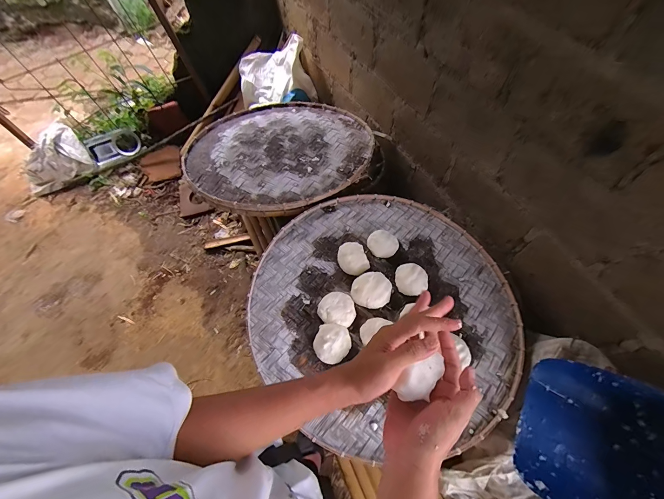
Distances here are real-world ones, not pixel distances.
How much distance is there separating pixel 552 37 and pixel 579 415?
2.616ft

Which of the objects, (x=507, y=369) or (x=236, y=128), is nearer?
(x=507, y=369)

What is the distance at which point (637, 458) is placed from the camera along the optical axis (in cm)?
64.1

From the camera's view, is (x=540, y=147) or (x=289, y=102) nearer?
(x=540, y=147)

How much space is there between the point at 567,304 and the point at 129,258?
71.69 inches

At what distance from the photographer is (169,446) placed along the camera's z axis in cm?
30.6

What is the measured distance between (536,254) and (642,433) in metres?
0.435

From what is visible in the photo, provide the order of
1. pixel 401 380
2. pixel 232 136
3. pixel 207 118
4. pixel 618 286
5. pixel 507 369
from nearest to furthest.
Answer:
pixel 401 380 → pixel 618 286 → pixel 507 369 → pixel 232 136 → pixel 207 118

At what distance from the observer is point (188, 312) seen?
141.0 centimetres

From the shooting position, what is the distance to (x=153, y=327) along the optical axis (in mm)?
1368

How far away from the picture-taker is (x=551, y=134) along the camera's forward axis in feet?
2.140

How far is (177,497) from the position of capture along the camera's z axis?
21.0cm

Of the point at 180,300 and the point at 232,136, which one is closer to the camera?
the point at 232,136

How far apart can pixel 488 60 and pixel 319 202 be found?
55.8 cm

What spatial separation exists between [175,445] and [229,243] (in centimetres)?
137.1

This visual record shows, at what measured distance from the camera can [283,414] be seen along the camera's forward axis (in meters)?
0.353

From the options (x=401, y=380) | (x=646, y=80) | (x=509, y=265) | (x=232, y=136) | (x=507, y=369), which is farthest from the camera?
(x=232, y=136)

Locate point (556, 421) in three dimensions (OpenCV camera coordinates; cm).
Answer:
(50.7, 38.8, 68.0)

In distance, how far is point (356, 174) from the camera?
1.016m

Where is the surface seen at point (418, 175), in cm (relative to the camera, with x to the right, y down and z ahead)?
(32.5, -28.0, 113.5)

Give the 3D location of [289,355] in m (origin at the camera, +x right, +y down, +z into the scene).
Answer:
(-0.103, 0.259, 0.733)

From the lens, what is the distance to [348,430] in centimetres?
66.3

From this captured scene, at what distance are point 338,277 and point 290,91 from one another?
3.392ft
